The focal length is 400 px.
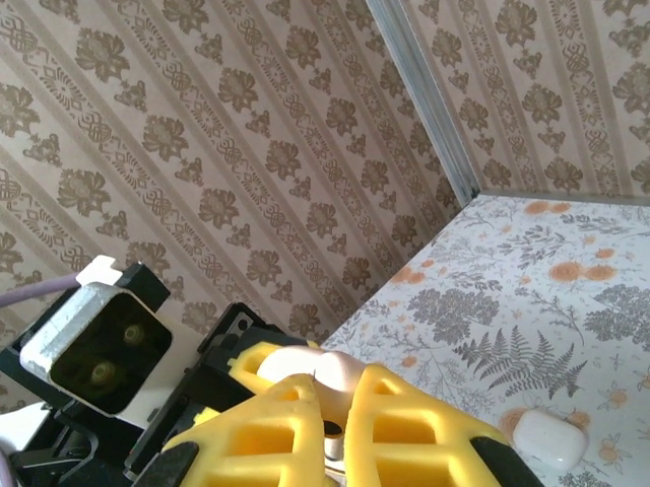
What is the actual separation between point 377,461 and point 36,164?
0.651m

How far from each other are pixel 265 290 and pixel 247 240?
0.100 m

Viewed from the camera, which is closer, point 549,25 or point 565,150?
point 549,25

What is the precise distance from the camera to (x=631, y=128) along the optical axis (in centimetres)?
55.6

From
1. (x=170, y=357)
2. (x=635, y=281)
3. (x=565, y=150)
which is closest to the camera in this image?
(x=170, y=357)

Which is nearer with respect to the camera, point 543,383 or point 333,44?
point 543,383

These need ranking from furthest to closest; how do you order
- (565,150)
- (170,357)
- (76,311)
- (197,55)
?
(565,150) > (197,55) > (170,357) > (76,311)

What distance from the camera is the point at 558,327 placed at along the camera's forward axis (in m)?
0.486

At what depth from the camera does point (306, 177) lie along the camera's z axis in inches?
28.69

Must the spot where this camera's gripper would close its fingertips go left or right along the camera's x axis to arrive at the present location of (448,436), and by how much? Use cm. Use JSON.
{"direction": "right", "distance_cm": 1.8}

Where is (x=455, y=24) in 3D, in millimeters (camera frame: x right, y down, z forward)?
(217, -371, 668)

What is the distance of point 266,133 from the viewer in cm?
68.3

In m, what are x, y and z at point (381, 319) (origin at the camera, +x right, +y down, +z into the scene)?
(0.091, 0.130, 0.677)

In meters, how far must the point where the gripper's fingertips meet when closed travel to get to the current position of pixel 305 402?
0.018

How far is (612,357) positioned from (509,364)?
0.350 ft

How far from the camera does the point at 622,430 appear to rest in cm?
36.5

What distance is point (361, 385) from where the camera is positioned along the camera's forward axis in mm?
83

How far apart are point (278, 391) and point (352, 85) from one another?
73.8cm

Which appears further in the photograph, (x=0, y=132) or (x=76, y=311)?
(x=0, y=132)

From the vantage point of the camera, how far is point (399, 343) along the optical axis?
0.610 m

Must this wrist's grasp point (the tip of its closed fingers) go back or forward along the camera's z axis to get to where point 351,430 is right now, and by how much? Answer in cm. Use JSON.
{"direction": "back", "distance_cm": 2.8}

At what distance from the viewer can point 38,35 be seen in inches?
20.50

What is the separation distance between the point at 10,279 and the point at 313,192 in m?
0.482

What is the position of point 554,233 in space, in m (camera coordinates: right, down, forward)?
(0.356, -0.015, 0.619)

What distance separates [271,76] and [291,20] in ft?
0.333

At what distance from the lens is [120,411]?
15.6cm

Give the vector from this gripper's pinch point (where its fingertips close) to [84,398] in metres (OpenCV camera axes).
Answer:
(-0.091, 0.022, 0.051)
